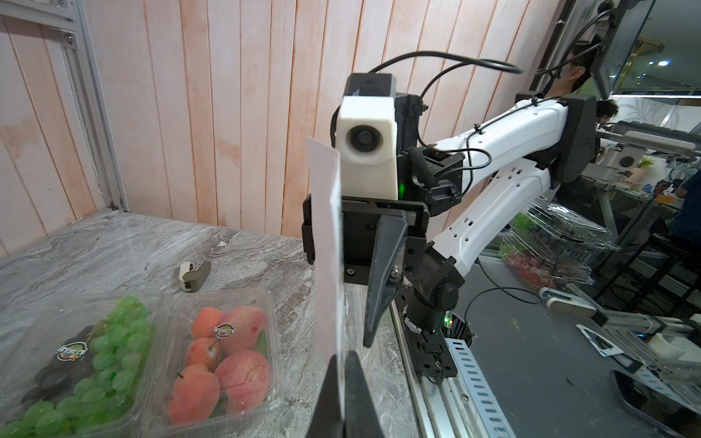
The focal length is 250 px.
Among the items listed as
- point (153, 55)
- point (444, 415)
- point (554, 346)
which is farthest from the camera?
point (153, 55)

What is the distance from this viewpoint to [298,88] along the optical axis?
0.573 m

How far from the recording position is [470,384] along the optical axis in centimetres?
38.3

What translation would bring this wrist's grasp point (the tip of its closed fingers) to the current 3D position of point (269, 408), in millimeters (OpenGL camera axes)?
(-81, -139, -174)

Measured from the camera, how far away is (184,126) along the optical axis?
1.960ft

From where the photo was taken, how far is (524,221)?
688mm

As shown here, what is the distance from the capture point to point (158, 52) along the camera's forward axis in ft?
1.760

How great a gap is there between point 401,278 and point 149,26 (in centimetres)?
71.1

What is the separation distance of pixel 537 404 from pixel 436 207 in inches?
13.78

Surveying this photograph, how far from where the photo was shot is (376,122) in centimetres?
13.9

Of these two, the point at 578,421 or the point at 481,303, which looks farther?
the point at 481,303

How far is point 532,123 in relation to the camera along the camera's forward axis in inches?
13.35

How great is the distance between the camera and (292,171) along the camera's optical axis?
64.8 cm

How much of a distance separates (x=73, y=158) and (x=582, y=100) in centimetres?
95.6

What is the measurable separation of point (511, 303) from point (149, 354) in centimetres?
68.5

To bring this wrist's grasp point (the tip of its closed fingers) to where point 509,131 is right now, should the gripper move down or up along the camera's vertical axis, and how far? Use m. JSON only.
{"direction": "up", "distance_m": 0.168}

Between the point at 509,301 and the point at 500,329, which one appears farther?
the point at 509,301

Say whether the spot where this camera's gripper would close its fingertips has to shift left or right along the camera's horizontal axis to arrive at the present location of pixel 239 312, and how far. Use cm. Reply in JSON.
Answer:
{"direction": "left", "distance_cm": 14.4}

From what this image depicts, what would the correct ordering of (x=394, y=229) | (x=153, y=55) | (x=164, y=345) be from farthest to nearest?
(x=153, y=55) → (x=164, y=345) → (x=394, y=229)

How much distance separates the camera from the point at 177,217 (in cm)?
69.0

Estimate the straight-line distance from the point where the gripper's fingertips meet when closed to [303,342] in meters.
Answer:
0.334

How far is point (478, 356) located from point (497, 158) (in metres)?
0.316

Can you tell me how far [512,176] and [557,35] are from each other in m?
0.372

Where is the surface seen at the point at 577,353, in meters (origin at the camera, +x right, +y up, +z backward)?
(0.457, -0.236, -0.478)

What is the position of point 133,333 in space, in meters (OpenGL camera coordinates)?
(-0.253, -0.123, -0.295)

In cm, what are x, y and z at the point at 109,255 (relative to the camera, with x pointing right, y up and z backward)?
(-46.2, -5.8, -48.2)

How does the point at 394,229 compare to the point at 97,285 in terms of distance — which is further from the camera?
the point at 97,285
